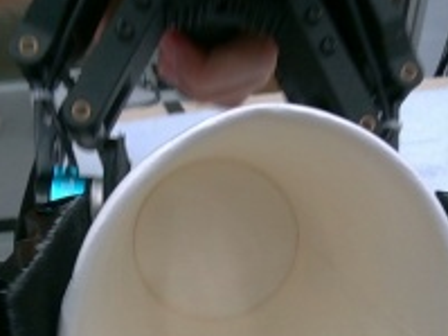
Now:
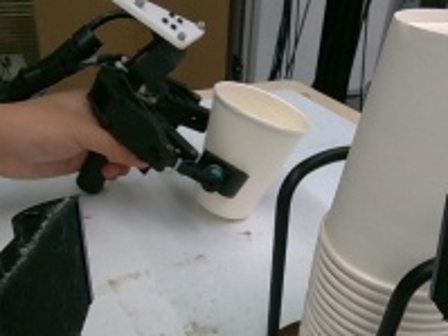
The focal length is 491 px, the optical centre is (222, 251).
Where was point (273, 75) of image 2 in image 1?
[440, 70]
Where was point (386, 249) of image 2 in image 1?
out of view
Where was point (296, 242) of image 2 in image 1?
out of view
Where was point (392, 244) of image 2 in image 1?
out of view
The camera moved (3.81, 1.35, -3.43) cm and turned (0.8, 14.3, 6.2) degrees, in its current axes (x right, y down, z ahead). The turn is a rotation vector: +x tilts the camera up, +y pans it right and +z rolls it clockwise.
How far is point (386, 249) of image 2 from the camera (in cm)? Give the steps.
In image 1: out of view, so can't triangulate
Depth by eye ≈ 18.3 cm
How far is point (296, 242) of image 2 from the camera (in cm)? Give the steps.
In image 1: out of view, so can't triangulate
Depth by eye ≈ 39.5 cm
